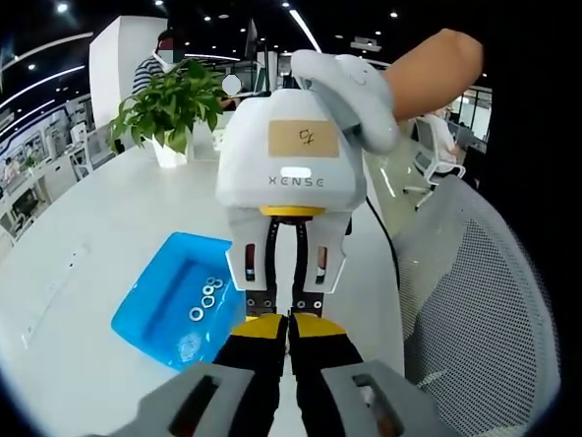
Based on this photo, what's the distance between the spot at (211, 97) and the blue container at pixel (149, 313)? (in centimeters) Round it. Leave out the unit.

53

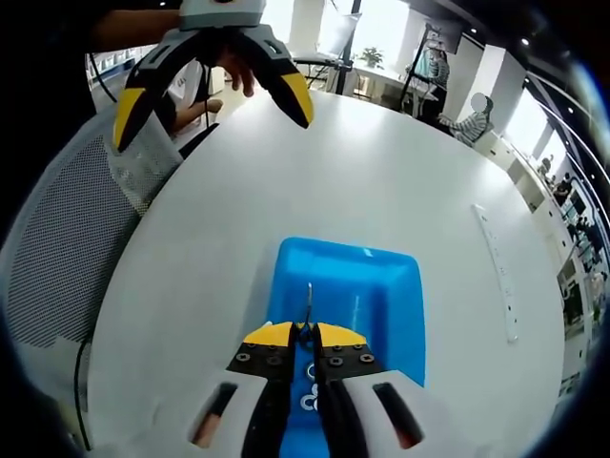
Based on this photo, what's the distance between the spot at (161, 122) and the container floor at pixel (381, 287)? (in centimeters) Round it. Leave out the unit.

78

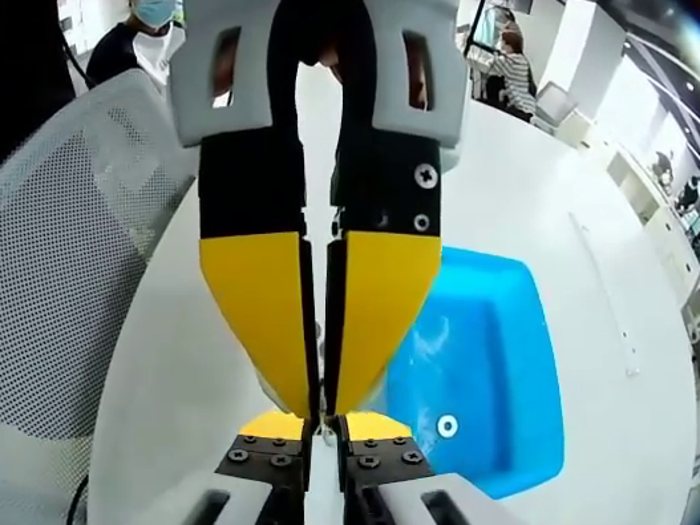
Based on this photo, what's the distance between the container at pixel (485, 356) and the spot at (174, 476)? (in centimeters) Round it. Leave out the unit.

25

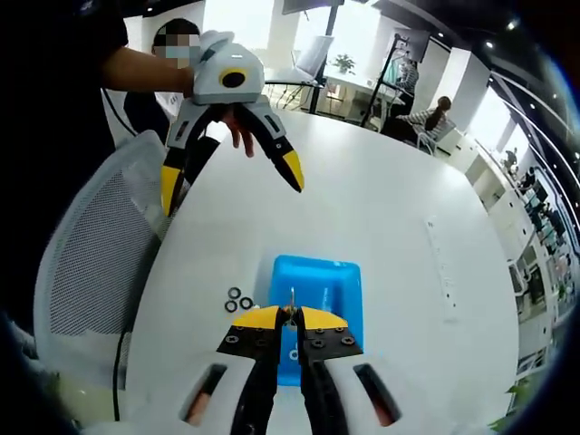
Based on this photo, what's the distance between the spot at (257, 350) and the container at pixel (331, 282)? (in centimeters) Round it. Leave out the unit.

24

